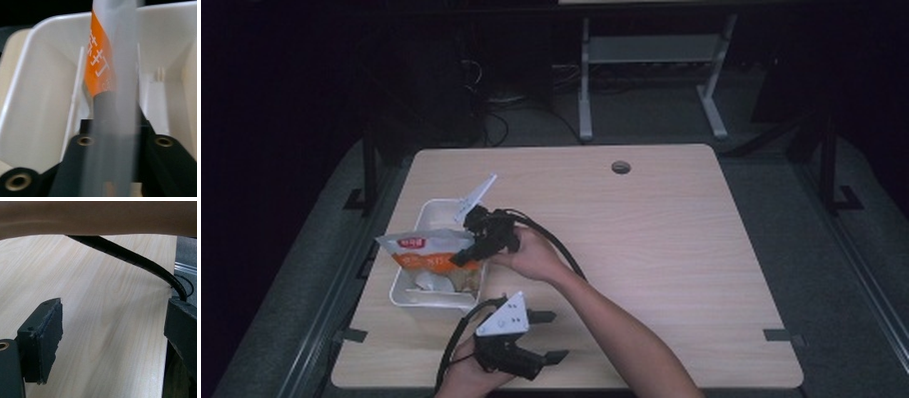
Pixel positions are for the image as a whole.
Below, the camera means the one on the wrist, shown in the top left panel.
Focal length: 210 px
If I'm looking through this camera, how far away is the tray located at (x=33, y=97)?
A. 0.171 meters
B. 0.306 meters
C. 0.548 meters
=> A. 0.171 meters
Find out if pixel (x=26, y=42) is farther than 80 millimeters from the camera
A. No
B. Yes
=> B. Yes
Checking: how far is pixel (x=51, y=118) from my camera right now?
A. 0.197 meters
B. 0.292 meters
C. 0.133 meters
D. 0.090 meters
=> A. 0.197 meters
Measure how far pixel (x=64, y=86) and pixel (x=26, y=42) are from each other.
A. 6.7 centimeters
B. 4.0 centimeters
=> A. 6.7 centimeters
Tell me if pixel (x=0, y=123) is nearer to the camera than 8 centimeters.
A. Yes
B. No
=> B. No
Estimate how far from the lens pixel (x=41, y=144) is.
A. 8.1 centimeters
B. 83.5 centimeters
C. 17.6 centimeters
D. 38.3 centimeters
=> C. 17.6 centimeters
